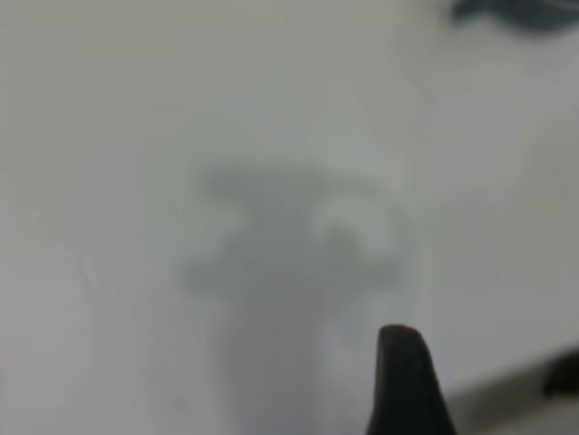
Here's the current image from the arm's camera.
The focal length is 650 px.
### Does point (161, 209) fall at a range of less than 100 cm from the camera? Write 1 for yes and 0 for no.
1

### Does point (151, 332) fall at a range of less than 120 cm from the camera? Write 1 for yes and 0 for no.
1

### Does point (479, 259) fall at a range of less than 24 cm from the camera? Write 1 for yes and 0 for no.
0

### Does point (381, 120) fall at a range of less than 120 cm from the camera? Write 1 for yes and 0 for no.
1

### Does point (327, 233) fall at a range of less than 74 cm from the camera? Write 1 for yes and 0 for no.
1

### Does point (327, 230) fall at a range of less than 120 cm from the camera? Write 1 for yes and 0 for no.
1

